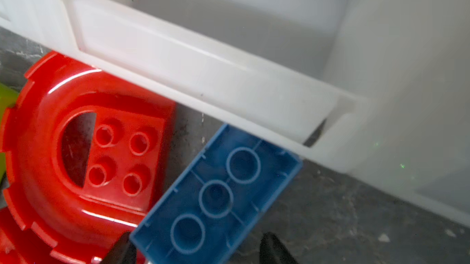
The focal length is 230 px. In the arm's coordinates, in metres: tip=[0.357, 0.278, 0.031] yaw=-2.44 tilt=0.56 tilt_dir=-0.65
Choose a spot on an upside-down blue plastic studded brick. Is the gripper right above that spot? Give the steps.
Upside-down blue plastic studded brick: pixel (216, 207)
Where the gripper would land: (198, 242)
Offset right in the image ~ 0.008 m
Offset up in the image ~ 0.016 m
Image right, in the arm's axes = (cos(yaw), sin(yaw)) = (cos(-2.44), sin(-2.44)) = (-0.764, -0.645)
Image up, in the arm's axes = (-sin(yaw), cos(yaw)) = (0.645, -0.764)
Move = offset right * image right + offset up * image up = 0.008 * (-0.764, -0.645) + 0.016 * (0.645, -0.764) = (0.004, -0.017) m
Target = tip + move = (0.357, 0.278) + (0.004, -0.017) = (0.361, 0.261) m
Distance to move = sqrt(0.004**2 + (-0.017)**2) = 0.017 m
Lined up (within 0.02 m)? 0.017 < 0.02, so yes
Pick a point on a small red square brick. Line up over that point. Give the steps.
Small red square brick: pixel (120, 157)
Where the gripper would land: (198, 242)
Offset right in the image ~ -0.035 m
Offset up in the image ~ 0.032 m
Image right, in the arm's axes = (cos(yaw), sin(yaw)) = (cos(-2.44), sin(-2.44)) = (-0.764, -0.645)
Image up, in the arm's axes = (-sin(yaw), cos(yaw)) = (0.645, -0.764)
Move = offset right * image right + offset up * image up = -0.035 * (-0.764, -0.645) + 0.032 * (0.645, -0.764) = (0.047, -0.002) m
Target = tip + move = (0.357, 0.278) + (0.047, -0.002) = (0.404, 0.276) m
Distance to move = sqrt(0.047**2 + (-0.002)**2) = 0.047 m
Lined up before the move (within 0.02 m)? 0.047 >= 0.02, so no
